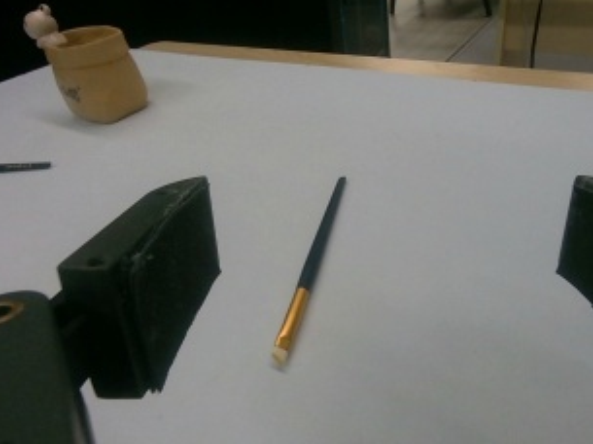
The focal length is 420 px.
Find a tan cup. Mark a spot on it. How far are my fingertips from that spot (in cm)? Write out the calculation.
Where the fingertips would meet: pixel (392, 234), depth ≈ 11.2 cm
Tan cup: pixel (100, 82), depth ≈ 40.3 cm
Forward = object depth − fingertip depth = 40.3 − 11.2 = 29.1 cm
Right of the fingertips ≈ -25.8 cm
Down from the fingertips ≈ -12.9 cm
Total distance = √(forward² + right² + down²) = √(29.1² + (-25.8)² + (-12.9)²) = 41.0 cm
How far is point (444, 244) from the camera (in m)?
0.242
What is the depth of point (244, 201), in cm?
29.6
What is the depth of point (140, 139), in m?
0.394
